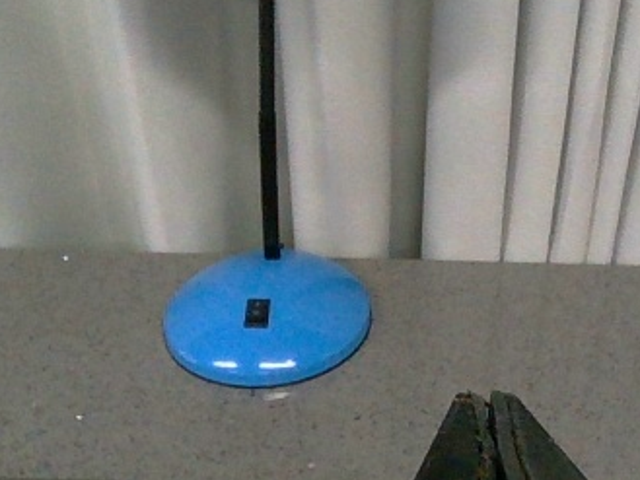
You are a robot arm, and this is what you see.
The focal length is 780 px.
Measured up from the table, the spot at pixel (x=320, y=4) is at 20.7cm.
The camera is 31.9cm above the table.
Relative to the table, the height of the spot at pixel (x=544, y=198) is 6.3cm.
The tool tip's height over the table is 25.0cm.
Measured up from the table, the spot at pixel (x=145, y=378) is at 0.0cm.
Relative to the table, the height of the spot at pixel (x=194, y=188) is 5.3cm.
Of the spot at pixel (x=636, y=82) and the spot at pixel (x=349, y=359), the spot at pixel (x=636, y=82) is higher.
